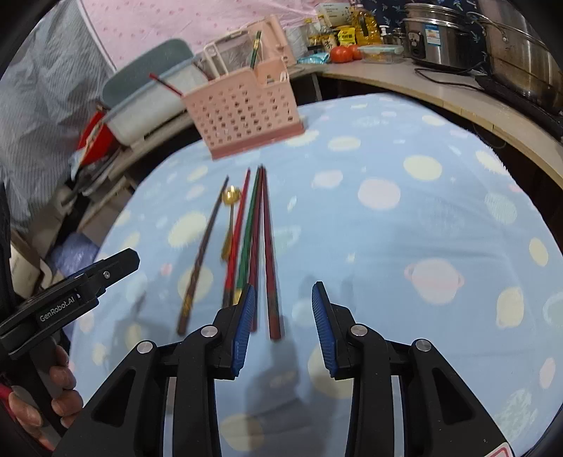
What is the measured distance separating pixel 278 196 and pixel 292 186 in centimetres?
2.2

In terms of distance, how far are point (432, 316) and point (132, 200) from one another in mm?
566

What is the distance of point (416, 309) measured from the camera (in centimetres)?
13.1

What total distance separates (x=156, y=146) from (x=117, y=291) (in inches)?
19.23

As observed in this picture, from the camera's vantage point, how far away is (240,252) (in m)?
0.219

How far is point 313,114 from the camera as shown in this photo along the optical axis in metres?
0.402

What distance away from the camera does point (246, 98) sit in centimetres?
29.8

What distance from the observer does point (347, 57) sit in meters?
0.602

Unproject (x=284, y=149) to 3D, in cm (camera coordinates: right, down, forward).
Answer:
(0.2, -13.8, 32.7)

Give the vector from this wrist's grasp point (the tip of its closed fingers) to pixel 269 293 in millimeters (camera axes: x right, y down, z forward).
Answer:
(-13, 11, 47)

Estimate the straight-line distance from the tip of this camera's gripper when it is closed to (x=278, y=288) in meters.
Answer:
0.051

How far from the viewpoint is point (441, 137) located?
24.5 centimetres

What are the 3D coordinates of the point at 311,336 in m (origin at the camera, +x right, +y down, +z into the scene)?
(0.021, 0.072, 0.145)

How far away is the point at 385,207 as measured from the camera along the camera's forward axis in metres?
0.198

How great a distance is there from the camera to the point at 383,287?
151mm

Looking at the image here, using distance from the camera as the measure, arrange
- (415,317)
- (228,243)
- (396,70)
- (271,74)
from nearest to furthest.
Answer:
(415,317) → (228,243) → (271,74) → (396,70)

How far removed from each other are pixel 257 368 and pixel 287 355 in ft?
0.081

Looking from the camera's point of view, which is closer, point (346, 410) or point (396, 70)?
point (346, 410)

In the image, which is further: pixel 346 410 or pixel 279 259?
pixel 279 259

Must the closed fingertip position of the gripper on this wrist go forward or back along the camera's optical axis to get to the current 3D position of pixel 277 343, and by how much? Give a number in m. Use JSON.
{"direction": "forward", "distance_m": 0.020}

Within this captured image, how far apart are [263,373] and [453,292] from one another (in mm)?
156

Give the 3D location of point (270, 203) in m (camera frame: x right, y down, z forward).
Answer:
(-0.014, -0.038, 0.251)

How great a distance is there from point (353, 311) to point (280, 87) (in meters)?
0.330

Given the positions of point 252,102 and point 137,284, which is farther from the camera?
point 252,102

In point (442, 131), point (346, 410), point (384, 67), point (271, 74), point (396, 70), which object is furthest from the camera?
point (384, 67)

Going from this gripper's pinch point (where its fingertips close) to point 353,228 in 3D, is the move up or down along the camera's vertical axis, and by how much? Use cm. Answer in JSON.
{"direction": "up", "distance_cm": 4.4}

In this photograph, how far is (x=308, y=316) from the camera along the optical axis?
156 mm
